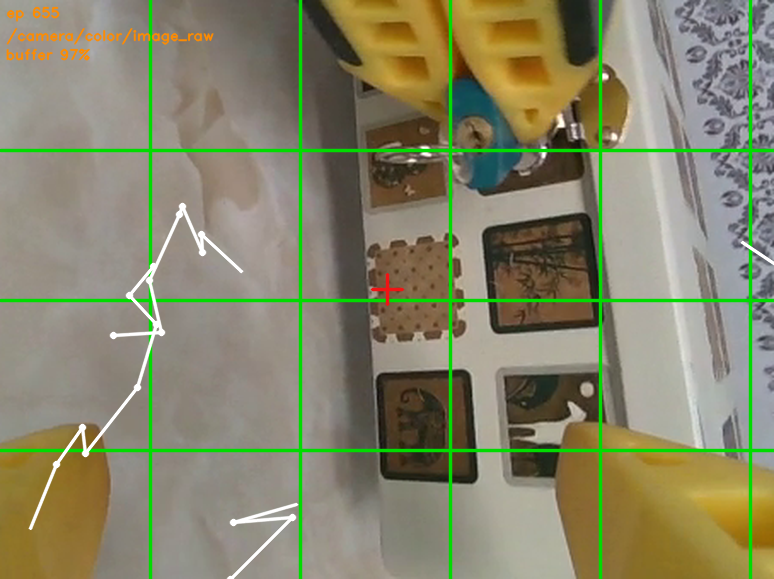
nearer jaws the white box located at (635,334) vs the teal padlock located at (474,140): The teal padlock.
